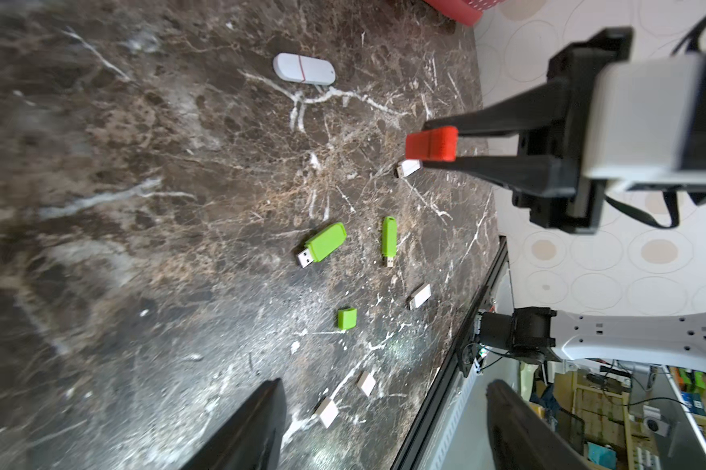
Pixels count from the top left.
Prompt: Measure how far the small white cap at x=366, y=383 is from the gripper's fingertips. Answer in centimeters. Roughly is fine.
Response: The small white cap at x=366, y=383 lies roughly 21 cm from the fingertips.

Prompt: What lateral correction lines the TCP up with the green usb drive at x=320, y=245 in centimeters? Roughly is fine.
Response: I need to move sideways to line up with the green usb drive at x=320, y=245, and the move is 5 cm left.

Prompt: How far forward is the green usb drive at x=320, y=245, measured from the fingertips along where the gripper points in centimeters? Roughly is fine.
Response: In the gripper's forward direction, the gap from the tips to the green usb drive at x=320, y=245 measures 14 cm.

